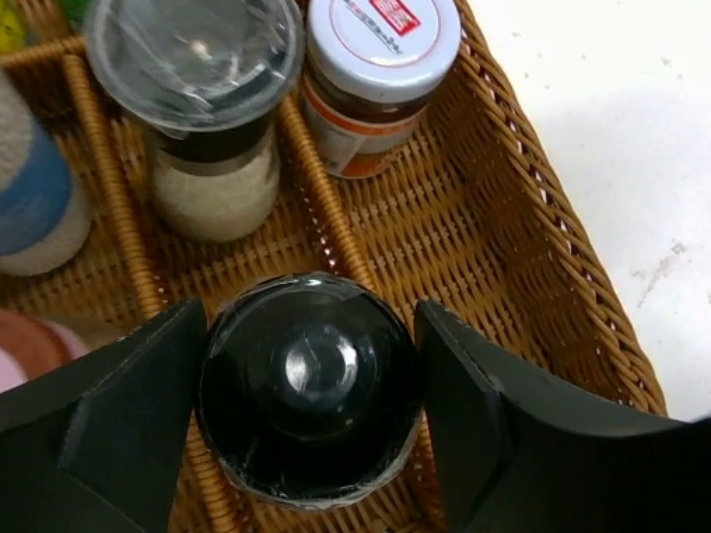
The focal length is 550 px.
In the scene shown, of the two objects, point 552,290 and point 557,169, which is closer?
point 552,290

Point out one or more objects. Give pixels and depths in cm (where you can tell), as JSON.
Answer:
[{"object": "red-and-white-capped jar", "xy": [381, 21], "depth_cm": 21.0}, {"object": "black-capped bottle", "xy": [307, 392], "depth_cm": 12.1}, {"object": "clear-lidded grinder", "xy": [196, 37]}, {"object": "divider", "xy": [325, 197], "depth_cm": 23.5}]

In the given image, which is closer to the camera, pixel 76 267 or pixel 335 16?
pixel 335 16

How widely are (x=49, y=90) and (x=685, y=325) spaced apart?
14.30 inches

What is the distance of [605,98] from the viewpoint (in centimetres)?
35.2

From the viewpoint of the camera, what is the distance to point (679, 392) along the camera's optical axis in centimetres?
31.7

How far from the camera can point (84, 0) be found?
22.9 cm

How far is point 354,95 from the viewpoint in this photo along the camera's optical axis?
0.697 feet

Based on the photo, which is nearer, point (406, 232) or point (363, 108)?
point (363, 108)

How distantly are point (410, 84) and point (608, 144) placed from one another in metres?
0.192

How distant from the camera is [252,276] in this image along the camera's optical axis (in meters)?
0.274

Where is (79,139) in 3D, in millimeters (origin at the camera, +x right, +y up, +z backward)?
(-142, 65, -270)

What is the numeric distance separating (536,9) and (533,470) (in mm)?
363

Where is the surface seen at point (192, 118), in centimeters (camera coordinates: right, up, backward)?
(-4.6, 4.2, -15.0)

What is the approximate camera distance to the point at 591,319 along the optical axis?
25.0cm

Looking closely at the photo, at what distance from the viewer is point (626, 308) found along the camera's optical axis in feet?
1.054

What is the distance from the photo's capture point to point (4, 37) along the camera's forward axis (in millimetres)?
220

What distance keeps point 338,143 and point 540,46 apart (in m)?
0.182
